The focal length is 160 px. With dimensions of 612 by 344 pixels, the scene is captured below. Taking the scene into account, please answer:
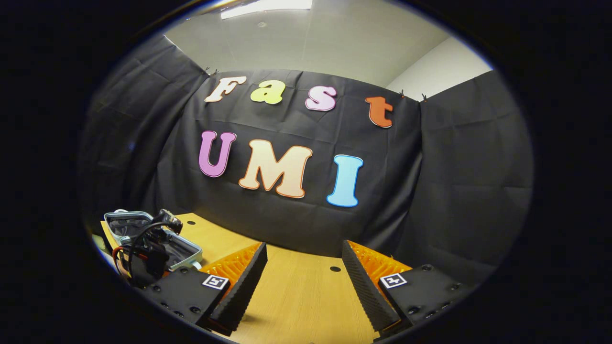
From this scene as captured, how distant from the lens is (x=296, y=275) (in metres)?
0.530

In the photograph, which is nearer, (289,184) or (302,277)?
(302,277)

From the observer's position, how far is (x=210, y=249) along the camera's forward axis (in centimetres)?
54.2

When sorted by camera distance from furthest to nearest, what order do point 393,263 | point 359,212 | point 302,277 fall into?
point 359,212
point 302,277
point 393,263

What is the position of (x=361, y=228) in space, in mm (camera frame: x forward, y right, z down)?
(764, 302, 326)

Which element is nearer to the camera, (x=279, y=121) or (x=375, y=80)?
(x=279, y=121)

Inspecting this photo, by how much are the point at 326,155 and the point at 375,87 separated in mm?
738

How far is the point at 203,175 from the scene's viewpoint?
2.616 ft

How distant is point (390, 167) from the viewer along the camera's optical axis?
0.780 m

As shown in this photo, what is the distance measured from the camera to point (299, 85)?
35.11 inches

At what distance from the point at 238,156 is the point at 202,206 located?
45.2 cm

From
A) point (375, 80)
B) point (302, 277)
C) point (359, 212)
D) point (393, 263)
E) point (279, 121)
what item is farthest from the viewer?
point (375, 80)

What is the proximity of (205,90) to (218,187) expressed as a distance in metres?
0.980

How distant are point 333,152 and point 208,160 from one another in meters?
0.757

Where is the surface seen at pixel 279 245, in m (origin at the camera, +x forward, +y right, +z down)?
(0.786, -0.155, 0.454)

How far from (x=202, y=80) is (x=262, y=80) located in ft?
2.167

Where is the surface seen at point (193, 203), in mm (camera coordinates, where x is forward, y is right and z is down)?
(816, -777, 212)

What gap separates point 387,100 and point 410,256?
3.772ft

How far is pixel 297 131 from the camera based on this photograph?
84.2 centimetres

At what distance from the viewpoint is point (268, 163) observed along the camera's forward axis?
810 mm

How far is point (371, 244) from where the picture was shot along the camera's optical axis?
2.528ft

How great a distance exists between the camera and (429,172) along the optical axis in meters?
0.678

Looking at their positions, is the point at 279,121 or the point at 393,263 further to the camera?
the point at 279,121
